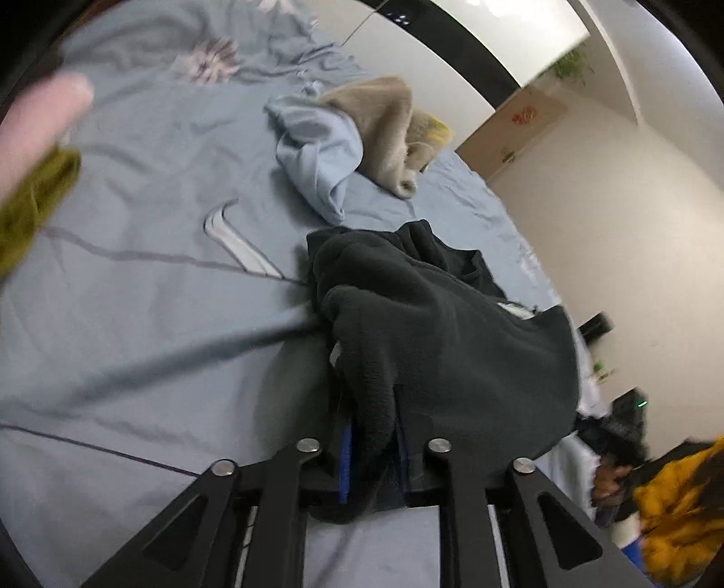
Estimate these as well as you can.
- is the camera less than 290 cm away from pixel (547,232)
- Yes
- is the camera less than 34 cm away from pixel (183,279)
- Yes
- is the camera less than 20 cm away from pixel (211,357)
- Yes
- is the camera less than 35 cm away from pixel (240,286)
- Yes
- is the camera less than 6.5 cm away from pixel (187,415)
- No
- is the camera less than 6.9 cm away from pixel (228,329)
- No
